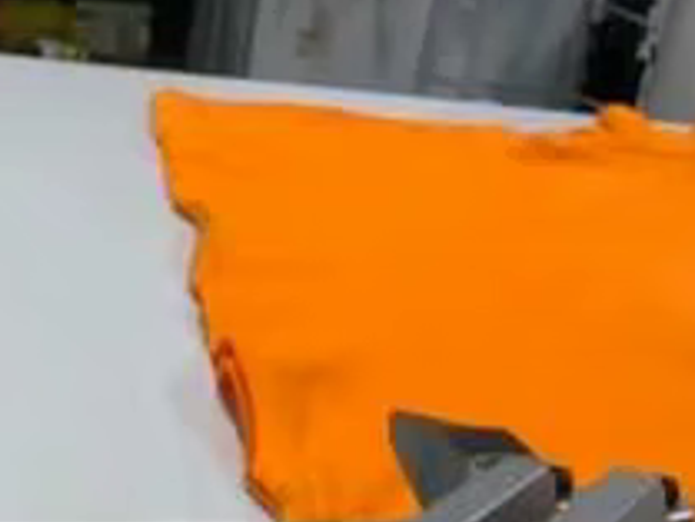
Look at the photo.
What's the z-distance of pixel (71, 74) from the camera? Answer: Approximately 73.2 cm.
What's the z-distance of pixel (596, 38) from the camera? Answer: Approximately 229.5 cm.
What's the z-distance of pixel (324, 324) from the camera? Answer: Approximately 47.2 cm.
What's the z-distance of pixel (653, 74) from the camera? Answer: Approximately 212.9 cm.
